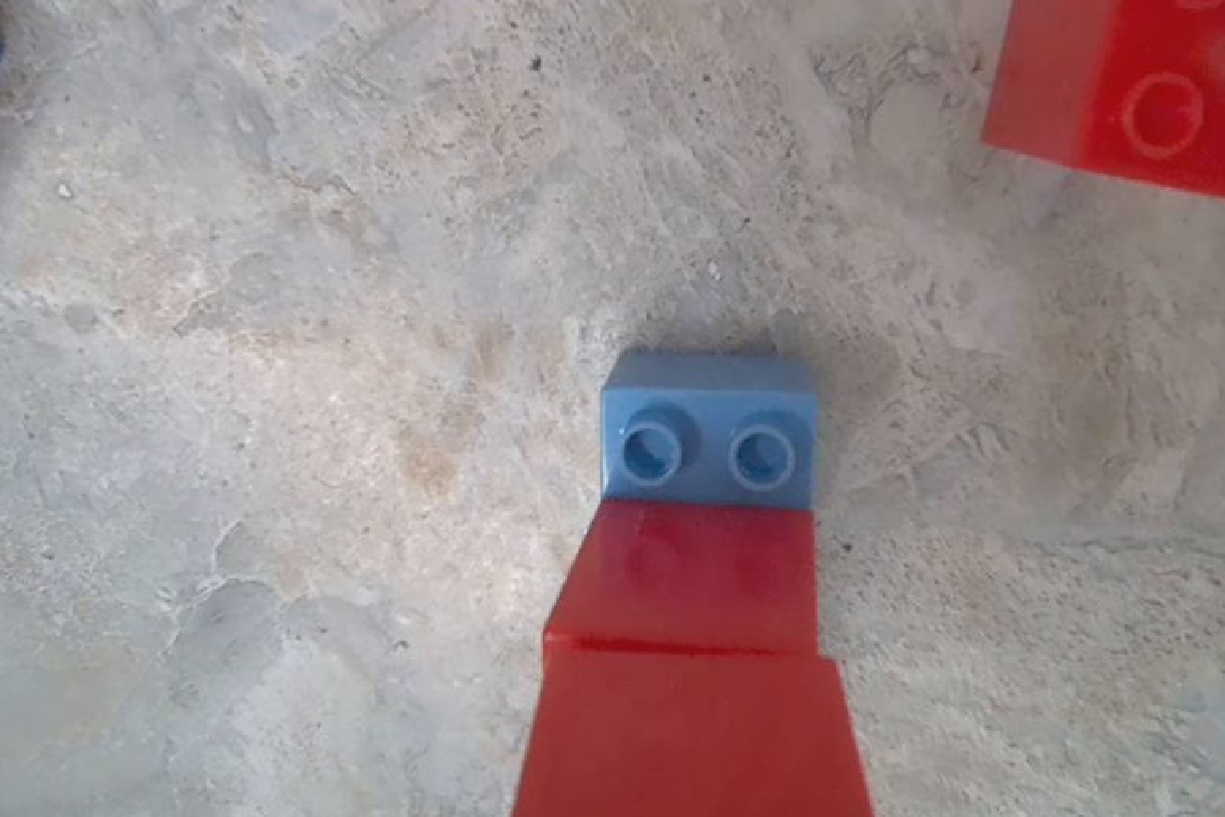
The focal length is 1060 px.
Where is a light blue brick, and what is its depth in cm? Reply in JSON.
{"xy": [708, 428], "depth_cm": 15.6}
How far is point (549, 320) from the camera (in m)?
0.172
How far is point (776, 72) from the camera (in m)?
0.165
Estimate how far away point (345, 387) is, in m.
0.174
